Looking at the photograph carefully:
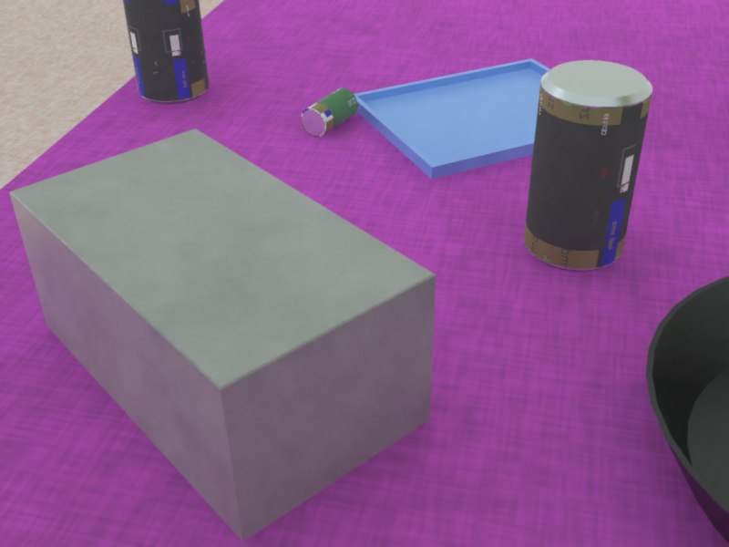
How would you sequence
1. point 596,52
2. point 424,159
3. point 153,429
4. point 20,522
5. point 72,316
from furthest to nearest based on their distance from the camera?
point 596,52 > point 424,159 > point 72,316 > point 153,429 > point 20,522

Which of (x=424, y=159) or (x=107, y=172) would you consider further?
(x=424, y=159)

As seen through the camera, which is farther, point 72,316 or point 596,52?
point 596,52

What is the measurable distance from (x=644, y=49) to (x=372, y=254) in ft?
1.962

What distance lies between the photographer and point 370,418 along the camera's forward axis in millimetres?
421

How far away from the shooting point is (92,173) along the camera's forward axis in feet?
1.610

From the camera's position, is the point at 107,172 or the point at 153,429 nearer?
the point at 153,429

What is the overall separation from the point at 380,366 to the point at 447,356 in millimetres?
102

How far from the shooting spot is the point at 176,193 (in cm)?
47.0

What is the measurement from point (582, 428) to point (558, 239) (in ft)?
0.478

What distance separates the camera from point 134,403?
0.446 m

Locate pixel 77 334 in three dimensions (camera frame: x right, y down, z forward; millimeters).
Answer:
(-159, 34, 481)

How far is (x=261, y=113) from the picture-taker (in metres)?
0.780

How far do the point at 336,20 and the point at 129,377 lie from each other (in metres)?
0.651

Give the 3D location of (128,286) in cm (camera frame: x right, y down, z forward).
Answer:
(-10.9, 0.6, 40.0)

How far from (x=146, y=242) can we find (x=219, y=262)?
1.69 inches

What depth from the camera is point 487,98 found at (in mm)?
792

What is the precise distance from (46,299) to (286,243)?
6.64 inches

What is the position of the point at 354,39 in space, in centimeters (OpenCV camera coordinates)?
(-1.1, -25.1, 93.2)

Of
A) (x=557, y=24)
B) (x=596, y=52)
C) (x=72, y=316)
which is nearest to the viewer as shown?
(x=72, y=316)

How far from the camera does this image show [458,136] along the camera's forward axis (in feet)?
2.393

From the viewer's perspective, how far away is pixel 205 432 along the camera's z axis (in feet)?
1.237

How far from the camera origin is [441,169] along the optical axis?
2.212 feet
